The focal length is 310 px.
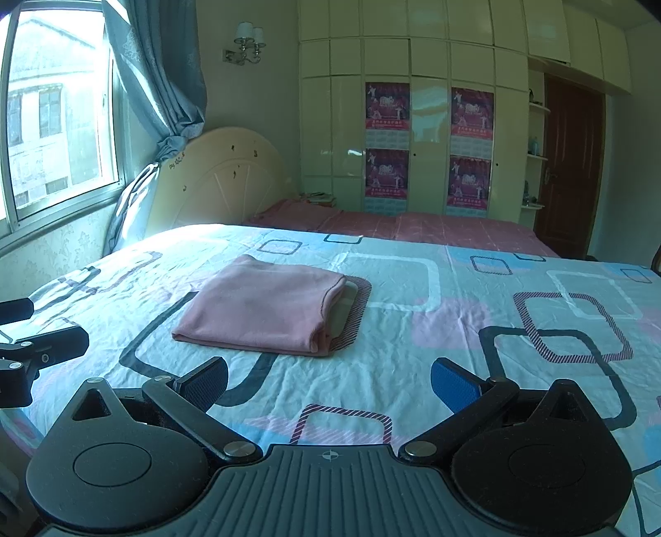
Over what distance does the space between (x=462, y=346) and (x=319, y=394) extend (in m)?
0.235

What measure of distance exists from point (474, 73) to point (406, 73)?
0.595 m

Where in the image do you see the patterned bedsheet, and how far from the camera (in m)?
(413,331), 0.488 m

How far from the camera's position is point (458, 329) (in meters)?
0.486

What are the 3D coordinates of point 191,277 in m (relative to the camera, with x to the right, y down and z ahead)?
(-0.314, -0.023, 0.651)

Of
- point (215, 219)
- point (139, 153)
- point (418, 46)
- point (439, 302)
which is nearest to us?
point (439, 302)

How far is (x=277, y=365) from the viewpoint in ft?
1.352

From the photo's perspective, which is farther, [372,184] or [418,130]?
[372,184]

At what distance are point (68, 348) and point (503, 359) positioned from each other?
0.502m

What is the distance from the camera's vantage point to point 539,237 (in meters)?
2.786

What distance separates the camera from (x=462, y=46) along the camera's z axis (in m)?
1.842

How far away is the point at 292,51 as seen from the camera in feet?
6.814

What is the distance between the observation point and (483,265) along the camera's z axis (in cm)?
71.1

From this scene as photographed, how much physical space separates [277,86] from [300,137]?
617 mm

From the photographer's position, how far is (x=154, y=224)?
1112 millimetres

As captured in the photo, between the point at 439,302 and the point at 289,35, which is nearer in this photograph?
the point at 439,302

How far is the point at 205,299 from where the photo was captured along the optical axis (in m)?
0.488

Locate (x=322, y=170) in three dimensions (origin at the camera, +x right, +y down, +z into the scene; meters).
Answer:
(-0.077, -1.064, 2.683)
